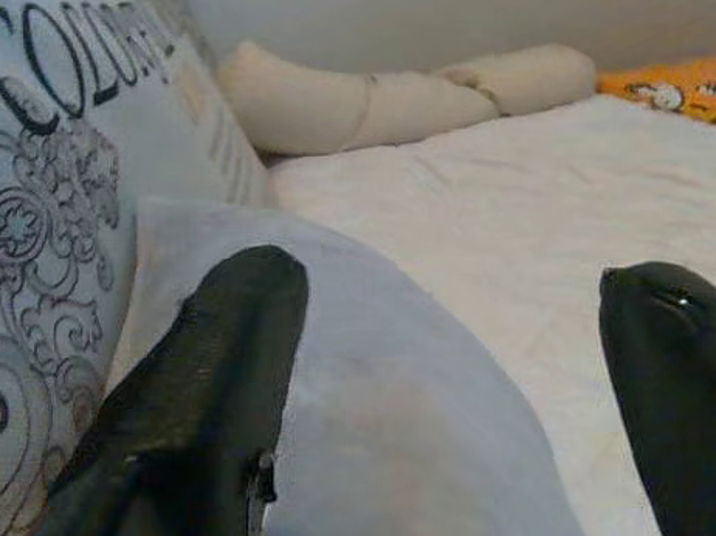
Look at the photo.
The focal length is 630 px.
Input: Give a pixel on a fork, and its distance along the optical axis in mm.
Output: I can't tell, because I don't see any fork.
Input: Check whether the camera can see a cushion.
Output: Yes.
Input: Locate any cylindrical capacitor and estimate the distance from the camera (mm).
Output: I'd need a view that shows the cylindrical capacitor, and this one doesn't.
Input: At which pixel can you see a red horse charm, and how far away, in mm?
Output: I don't see any red horse charm in this image.
